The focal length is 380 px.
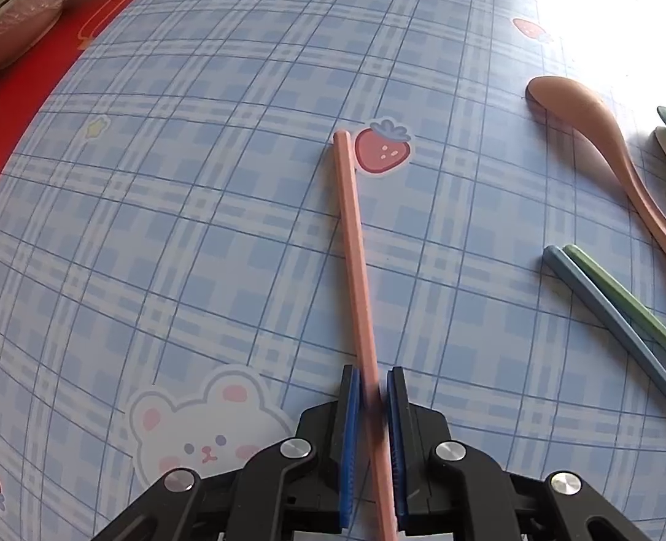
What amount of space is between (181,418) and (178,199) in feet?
0.30

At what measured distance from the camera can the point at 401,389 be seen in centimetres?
10.5

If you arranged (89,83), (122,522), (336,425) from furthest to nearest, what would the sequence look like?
(89,83) → (336,425) → (122,522)

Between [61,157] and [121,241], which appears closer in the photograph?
[121,241]

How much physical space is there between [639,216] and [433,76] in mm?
129

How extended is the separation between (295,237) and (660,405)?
17.9 cm

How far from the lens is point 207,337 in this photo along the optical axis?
0.443ft

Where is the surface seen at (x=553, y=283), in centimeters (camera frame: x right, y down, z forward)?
(9.0, 0.5, 13.5)

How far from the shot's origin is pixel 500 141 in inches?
6.23

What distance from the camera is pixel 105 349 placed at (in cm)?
13.5

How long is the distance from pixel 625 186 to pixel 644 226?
2.3 centimetres

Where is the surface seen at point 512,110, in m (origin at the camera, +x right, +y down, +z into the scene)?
(0.090, -0.083, 0.165)

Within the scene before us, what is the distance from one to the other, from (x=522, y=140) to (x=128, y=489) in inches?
9.18

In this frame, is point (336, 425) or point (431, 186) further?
point (431, 186)

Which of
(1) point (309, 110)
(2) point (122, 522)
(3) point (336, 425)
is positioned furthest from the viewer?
(1) point (309, 110)

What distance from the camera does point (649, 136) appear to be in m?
0.16

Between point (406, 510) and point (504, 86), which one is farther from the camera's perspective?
point (504, 86)

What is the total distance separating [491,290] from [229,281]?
3.95 inches

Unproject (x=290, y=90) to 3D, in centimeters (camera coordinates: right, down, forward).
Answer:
(-2.2, -8.9, 17.2)

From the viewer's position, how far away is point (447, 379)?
0.13 m

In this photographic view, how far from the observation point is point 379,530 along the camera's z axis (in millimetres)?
110

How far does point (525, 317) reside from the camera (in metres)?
0.13

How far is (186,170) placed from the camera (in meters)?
0.16
